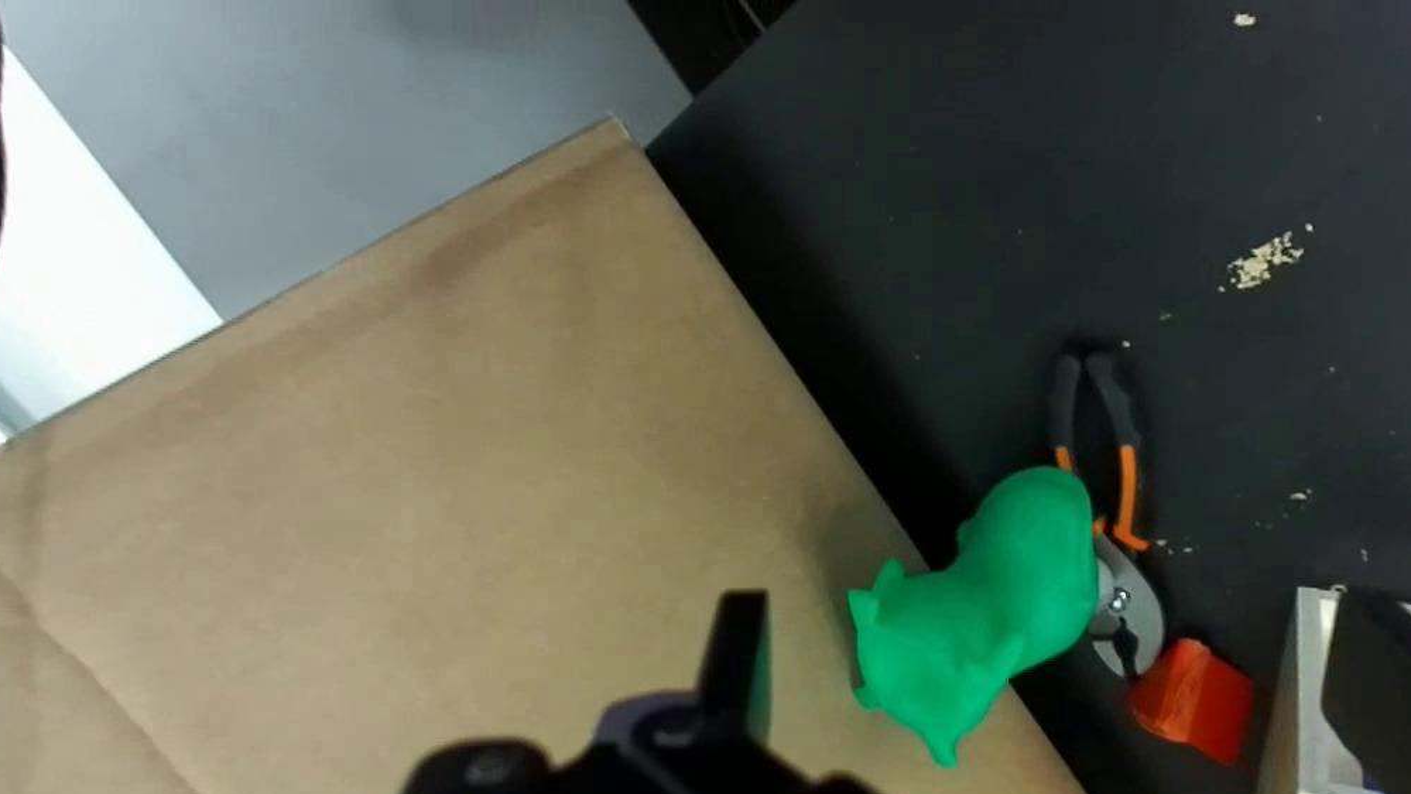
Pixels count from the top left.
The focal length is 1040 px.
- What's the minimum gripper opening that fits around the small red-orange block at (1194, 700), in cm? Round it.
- Around 6 centimeters
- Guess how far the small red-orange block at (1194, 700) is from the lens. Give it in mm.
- Around 482 millimeters
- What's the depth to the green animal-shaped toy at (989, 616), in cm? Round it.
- Around 43 centimeters
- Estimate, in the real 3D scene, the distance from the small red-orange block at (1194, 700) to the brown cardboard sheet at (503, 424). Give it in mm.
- Around 328 millimeters
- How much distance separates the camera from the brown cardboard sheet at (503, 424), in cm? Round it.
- Around 39 centimeters
